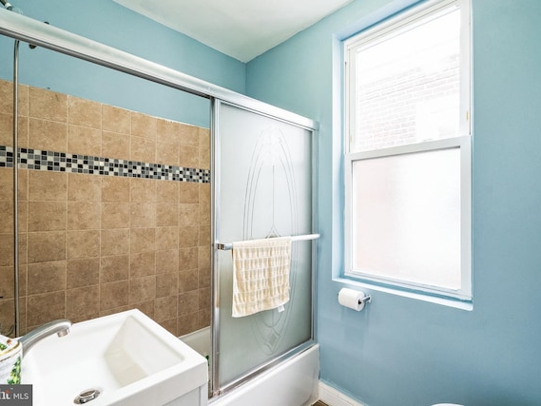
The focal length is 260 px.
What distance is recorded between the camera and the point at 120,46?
173 centimetres

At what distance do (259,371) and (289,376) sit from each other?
0.23 meters

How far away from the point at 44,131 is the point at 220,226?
1.24m

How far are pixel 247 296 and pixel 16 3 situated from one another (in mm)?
1990

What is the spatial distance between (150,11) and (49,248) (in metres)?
1.66

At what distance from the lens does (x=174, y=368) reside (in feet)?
2.47

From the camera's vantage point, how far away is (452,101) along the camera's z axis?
1319 millimetres

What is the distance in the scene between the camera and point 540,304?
1019 millimetres

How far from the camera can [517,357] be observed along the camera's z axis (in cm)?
106

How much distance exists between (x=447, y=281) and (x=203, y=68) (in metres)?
2.25

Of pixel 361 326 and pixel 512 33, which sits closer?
pixel 512 33

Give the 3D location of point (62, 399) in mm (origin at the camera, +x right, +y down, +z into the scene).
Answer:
(-639, 604, 799)

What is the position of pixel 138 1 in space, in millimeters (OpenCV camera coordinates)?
(-852, -1299, 1679)

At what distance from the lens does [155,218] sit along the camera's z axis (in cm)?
197

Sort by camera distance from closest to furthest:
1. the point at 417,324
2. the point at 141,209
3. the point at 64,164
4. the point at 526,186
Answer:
1. the point at 526,186
2. the point at 417,324
3. the point at 64,164
4. the point at 141,209

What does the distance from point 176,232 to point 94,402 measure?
1510mm

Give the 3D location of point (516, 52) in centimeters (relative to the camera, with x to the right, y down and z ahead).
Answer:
(104, -63, 109)

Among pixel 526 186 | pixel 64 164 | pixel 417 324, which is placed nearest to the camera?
pixel 526 186

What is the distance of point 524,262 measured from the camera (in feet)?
3.47

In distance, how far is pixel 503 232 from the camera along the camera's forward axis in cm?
111

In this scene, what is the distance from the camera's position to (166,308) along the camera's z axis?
2.00m

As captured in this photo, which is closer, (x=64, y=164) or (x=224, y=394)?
(x=224, y=394)
